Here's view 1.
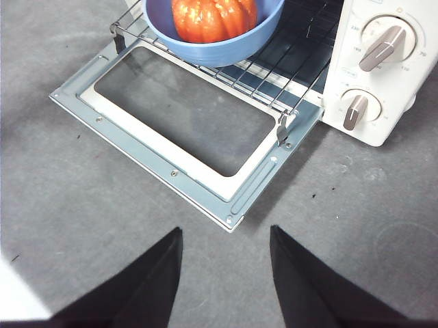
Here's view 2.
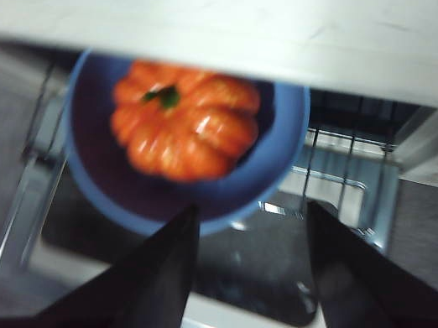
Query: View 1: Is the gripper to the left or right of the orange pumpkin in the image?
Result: right
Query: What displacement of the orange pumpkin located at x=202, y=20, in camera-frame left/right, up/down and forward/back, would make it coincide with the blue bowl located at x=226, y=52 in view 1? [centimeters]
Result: right: 2.1 centimeters, down: 3.1 centimeters, back: 0.5 centimeters
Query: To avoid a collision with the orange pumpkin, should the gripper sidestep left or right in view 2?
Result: right
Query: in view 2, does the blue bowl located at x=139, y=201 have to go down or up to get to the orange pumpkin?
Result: up
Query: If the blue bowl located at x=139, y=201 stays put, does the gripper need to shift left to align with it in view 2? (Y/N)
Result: Y
